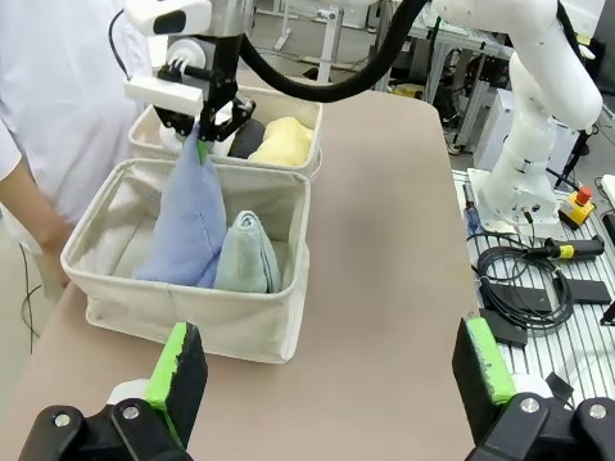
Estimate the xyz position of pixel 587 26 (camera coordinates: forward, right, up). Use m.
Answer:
(1.963, 1.472, 1.057)

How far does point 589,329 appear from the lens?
0.841 metres

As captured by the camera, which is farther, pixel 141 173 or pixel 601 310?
pixel 601 310

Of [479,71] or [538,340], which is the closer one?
[538,340]

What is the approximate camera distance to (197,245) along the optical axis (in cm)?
54.7

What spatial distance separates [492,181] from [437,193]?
27.6 cm

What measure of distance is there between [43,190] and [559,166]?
99.13 inches

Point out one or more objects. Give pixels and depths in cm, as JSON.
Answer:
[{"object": "white coat", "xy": [13, 35], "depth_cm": 50.8}, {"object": "blue cone towel", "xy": [188, 224], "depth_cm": 54.0}, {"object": "pale green cone towel", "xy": [249, 256], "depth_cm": 48.1}]

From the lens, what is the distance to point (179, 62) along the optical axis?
15.51 inches

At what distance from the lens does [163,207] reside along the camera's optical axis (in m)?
0.544

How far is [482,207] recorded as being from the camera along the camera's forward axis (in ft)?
3.509

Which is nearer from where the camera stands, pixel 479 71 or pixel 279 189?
pixel 279 189

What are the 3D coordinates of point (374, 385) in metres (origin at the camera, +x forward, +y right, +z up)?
(0.560, 0.083, -0.196)

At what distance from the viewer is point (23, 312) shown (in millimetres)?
1499

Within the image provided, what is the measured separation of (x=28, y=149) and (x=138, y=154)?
0.586 ft

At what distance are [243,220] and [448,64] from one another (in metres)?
2.817

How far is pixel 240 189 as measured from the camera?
65.0 cm

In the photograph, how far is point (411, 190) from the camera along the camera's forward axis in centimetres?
85.8
